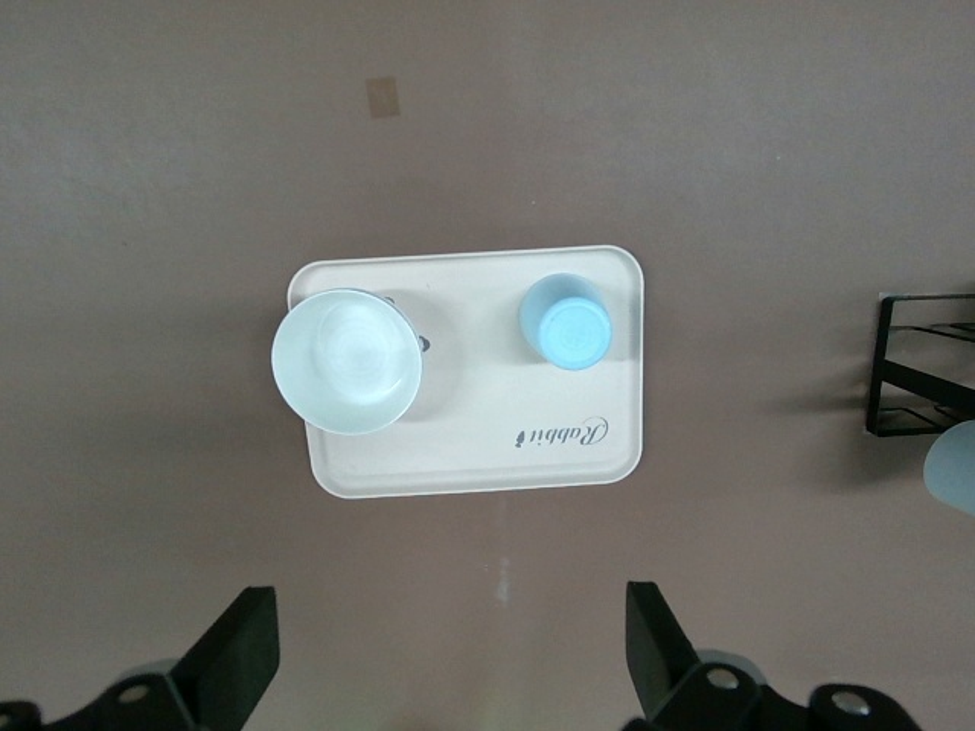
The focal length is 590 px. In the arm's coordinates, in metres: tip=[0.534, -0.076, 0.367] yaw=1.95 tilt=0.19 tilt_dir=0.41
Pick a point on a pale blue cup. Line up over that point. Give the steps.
Pale blue cup: at (564, 319)
Spot straight below the gripper: (477, 327)
Gap right in the picture ~ 0.066 m
Gap up in the picture ~ 0.022 m
Picture right, in the arm's axes = (cos(yaw), sin(yaw)) = (cos(1.95), sin(1.95)) = (-0.370, 0.929)
Picture up, in the arm's axes = (-sin(yaw), cos(yaw)) = (-0.929, -0.370)
Move = gap right * picture right + gap up * picture up = 0.066 * (-0.370, 0.929) + 0.022 * (-0.929, -0.370) = (-0.045, 0.053) m
Goal = tip + move = (0.534, -0.076) + (-0.045, 0.053) = (0.489, -0.023) m
Length of the move = sqrt((-0.045)**2 + 0.053**2) = 0.070 m
Lined up before moving (within 0.02 m)? 0.070 >= 0.02, so no
